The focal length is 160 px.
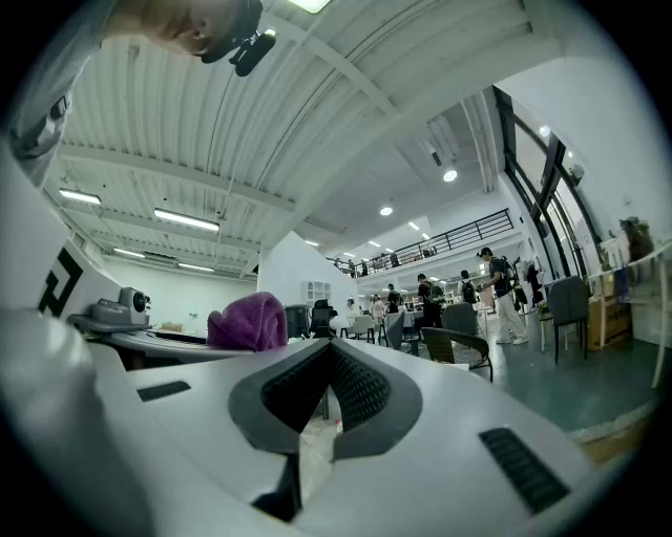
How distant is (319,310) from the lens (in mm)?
2987

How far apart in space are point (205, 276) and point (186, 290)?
2.489 feet

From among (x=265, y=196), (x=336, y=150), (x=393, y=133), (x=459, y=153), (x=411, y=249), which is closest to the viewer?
(x=393, y=133)

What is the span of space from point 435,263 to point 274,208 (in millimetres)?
5734

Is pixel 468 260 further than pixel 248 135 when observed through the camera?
Yes

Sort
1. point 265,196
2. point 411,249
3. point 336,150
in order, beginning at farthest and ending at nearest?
point 411,249 > point 265,196 > point 336,150

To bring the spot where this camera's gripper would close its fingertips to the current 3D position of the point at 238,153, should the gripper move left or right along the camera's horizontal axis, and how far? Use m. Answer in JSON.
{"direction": "left", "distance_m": 1.122}

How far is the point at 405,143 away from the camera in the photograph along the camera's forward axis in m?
3.169

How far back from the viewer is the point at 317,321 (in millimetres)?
2873

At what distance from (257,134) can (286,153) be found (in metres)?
0.397

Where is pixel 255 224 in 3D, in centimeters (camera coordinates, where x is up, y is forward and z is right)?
(75.7, 301.3, -157.4)

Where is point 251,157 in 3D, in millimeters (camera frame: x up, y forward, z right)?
(1280, 1614, -996)

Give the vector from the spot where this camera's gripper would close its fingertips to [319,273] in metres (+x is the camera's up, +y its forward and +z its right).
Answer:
(-0.303, 4.844, -0.402)

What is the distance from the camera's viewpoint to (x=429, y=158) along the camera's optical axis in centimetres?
349.6

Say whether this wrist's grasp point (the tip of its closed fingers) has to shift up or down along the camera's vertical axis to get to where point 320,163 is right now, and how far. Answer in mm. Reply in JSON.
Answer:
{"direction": "up", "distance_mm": 1306}

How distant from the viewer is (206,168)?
1.586 m

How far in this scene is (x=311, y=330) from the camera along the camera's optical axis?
9.166ft

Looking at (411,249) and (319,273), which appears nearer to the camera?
(319,273)

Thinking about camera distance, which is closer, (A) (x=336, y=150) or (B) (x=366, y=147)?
(B) (x=366, y=147)

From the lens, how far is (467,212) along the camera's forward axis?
441.5cm

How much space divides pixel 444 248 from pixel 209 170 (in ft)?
22.496

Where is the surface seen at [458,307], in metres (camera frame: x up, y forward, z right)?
(-0.568, 1.613, 1.549)

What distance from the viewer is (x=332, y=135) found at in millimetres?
1460

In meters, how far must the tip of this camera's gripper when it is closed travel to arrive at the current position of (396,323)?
1.445

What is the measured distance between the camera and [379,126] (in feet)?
3.891

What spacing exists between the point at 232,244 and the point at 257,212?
1369 millimetres

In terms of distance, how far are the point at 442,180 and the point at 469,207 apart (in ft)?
4.721
